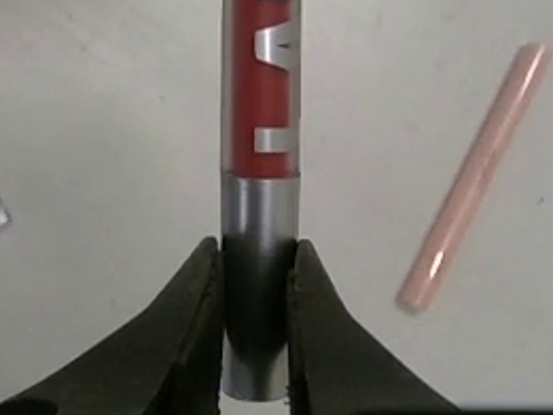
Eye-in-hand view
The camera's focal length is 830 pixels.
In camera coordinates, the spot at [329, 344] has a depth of 0.096 m.
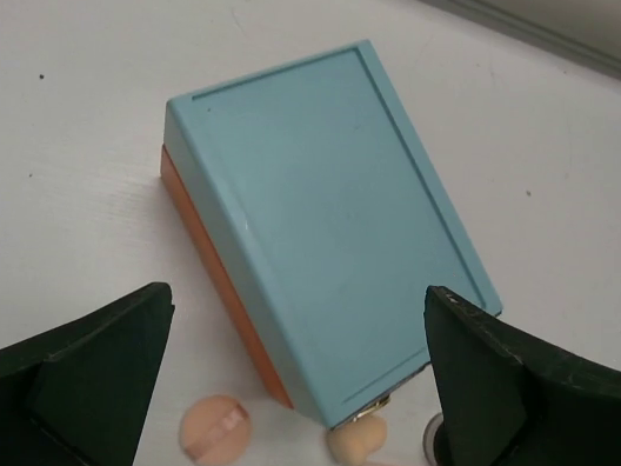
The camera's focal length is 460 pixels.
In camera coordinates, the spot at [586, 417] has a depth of 0.060 m.
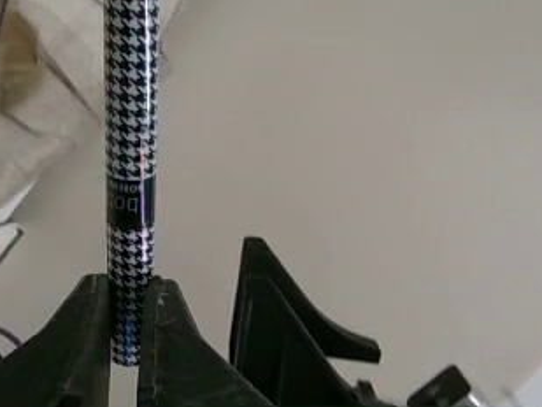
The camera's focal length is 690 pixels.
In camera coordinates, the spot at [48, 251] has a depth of 0.807 m.
